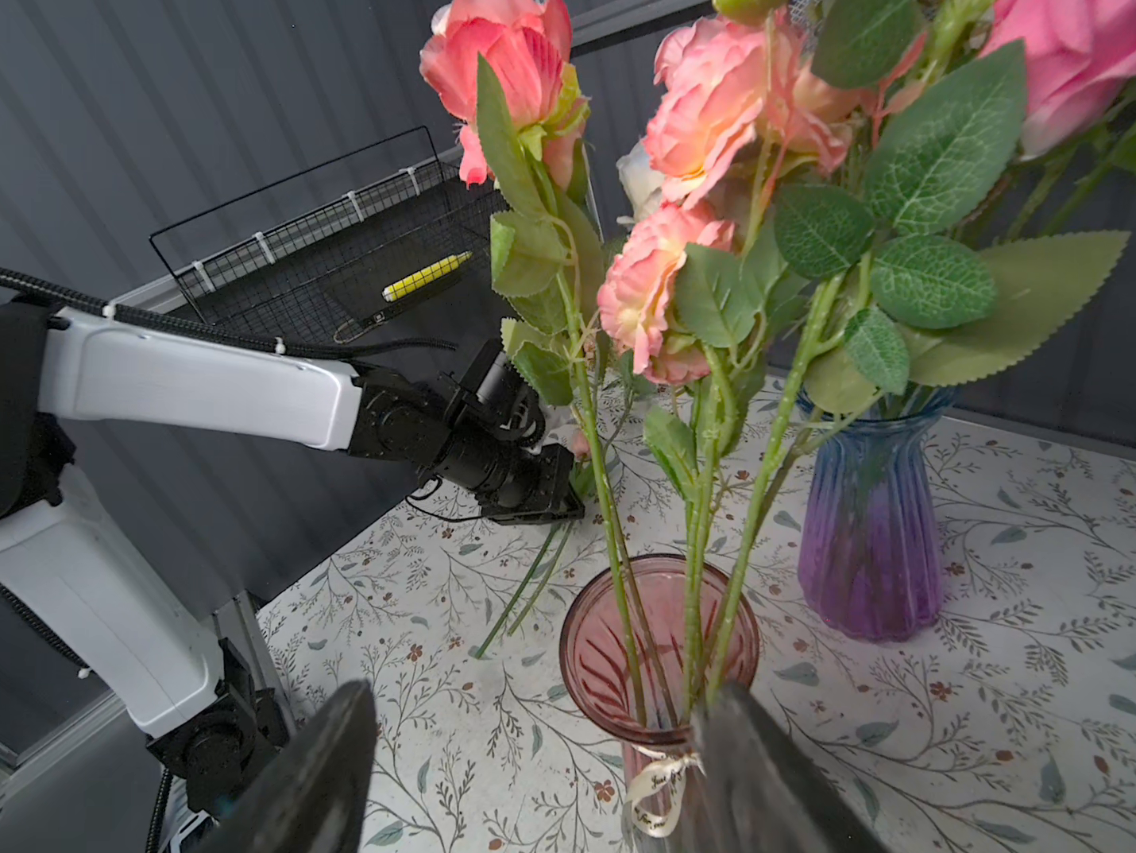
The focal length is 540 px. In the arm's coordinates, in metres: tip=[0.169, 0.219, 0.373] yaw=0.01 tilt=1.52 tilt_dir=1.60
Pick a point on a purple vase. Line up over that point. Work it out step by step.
Purple vase: pixel (868, 562)
Spot straight below the gripper: below the image
Gap right in the image ~ 0.180 m
Gap up in the image ~ 0.233 m
Image right, in the arm's axes = (cos(yaw), sin(yaw)) = (cos(0.01), sin(0.01)) = (1.000, 0.010)
Image up, in the arm's axes = (-sin(yaw), cos(yaw)) = (-0.010, 1.000)
Move = gap right * image right + gap up * image up = 0.180 * (1.000, 0.010) + 0.233 * (-0.010, 1.000) = (0.178, 0.235) m
New position = tip + move = (0.169, 0.219) + (0.178, 0.235) = (0.347, 0.454) m
Distance to move = sqrt(0.178**2 + 0.235**2) = 0.295 m
Already lined up (within 0.02 m)? 0.295 >= 0.02, so no
